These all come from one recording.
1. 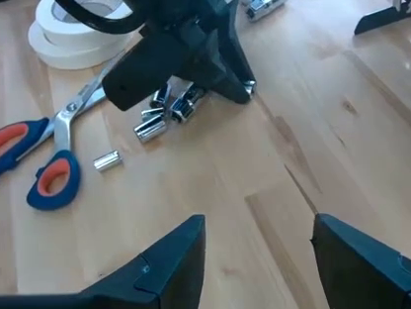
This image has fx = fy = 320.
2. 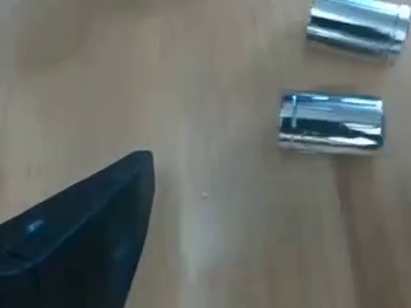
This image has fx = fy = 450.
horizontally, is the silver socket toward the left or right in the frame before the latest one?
left

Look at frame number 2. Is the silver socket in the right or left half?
right

